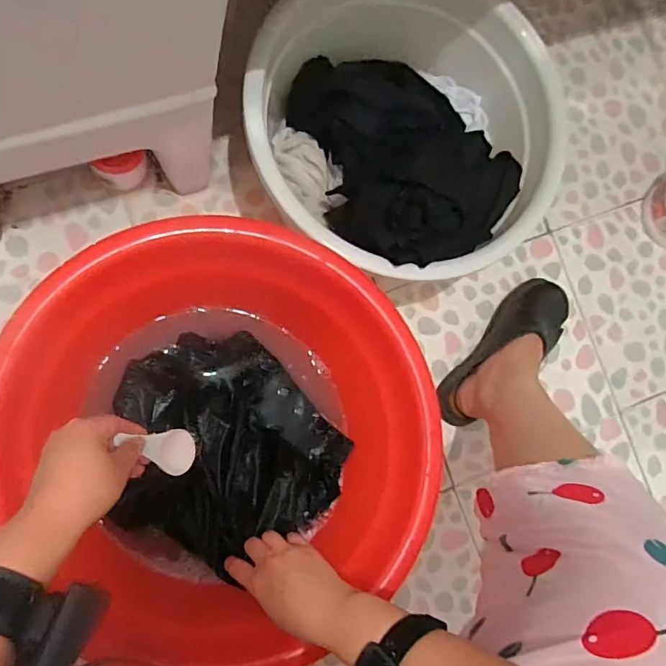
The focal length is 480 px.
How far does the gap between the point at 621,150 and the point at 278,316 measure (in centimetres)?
64.6

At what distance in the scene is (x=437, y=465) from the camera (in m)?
0.552

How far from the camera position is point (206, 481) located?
0.554m

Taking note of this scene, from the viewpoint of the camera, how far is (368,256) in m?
0.583

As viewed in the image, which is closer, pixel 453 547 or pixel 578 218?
pixel 453 547

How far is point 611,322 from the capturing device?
0.853 m

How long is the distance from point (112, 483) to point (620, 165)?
920 mm

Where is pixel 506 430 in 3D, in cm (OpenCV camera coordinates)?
(22.4, 13.6, 67.1)

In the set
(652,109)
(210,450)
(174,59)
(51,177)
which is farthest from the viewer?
(652,109)

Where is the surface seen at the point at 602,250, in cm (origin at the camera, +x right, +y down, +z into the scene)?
(41.7, -11.8, 87.6)

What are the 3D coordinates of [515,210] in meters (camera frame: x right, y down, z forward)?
(0.219, -0.142, 0.675)

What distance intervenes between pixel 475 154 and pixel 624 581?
448 millimetres

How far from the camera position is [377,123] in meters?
0.639

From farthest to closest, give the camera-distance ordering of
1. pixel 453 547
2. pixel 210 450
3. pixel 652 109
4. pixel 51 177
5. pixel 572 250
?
1. pixel 652 109
2. pixel 572 250
3. pixel 453 547
4. pixel 51 177
5. pixel 210 450

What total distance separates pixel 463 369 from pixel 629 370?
29.7 centimetres

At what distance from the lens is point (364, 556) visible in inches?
21.90

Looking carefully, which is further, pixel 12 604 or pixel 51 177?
pixel 51 177

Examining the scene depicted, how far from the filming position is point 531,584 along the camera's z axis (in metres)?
0.436

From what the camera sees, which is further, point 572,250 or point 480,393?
point 572,250

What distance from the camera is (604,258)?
2.872 feet

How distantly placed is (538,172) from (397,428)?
1.194 feet

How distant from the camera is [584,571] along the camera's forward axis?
410 mm

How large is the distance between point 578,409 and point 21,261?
84.6 cm
